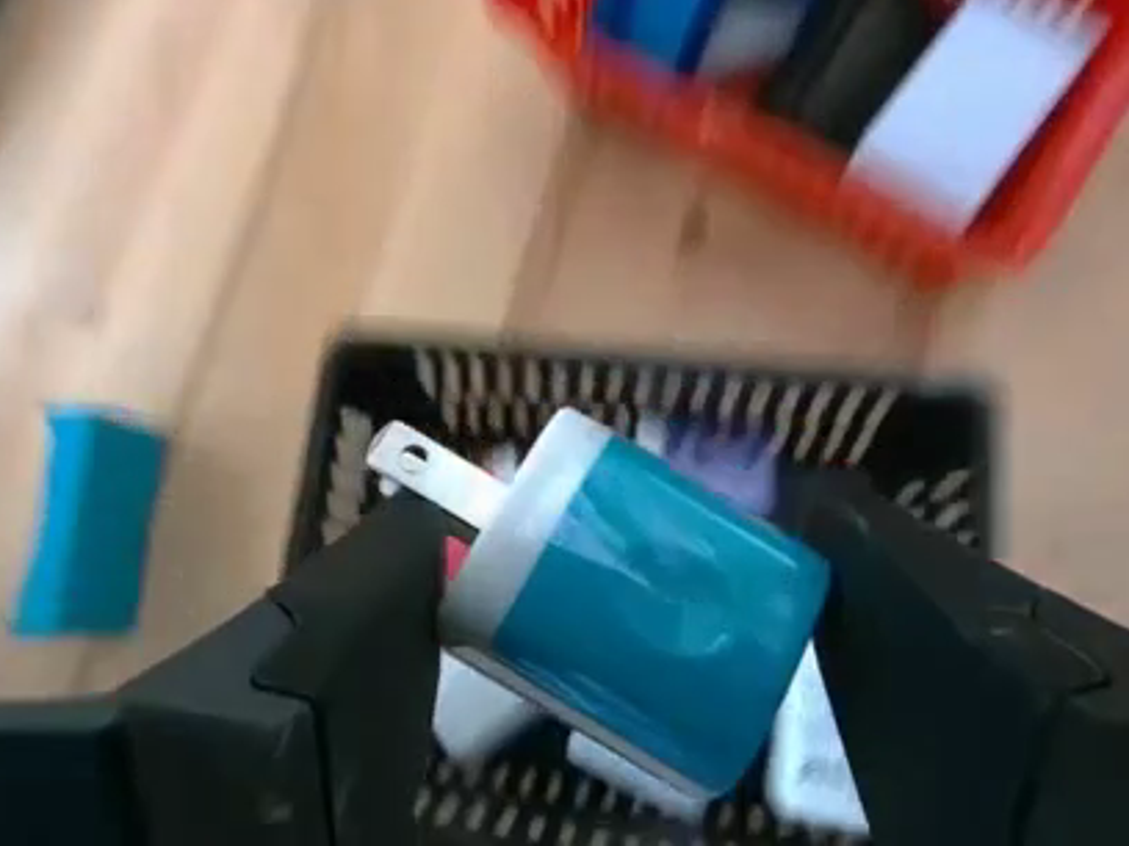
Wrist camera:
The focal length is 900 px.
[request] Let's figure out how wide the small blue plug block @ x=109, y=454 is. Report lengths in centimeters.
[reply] About 3.2 centimeters.
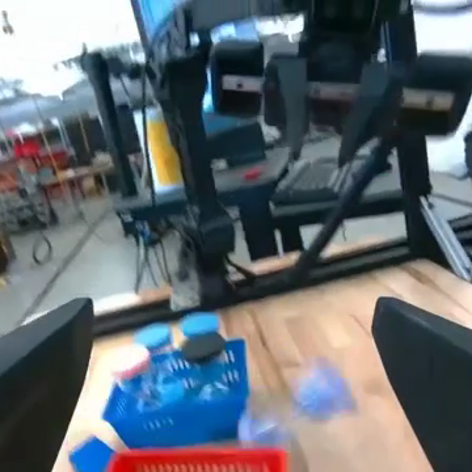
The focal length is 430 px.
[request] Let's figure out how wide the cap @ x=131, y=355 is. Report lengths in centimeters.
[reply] About 3.6 centimeters.
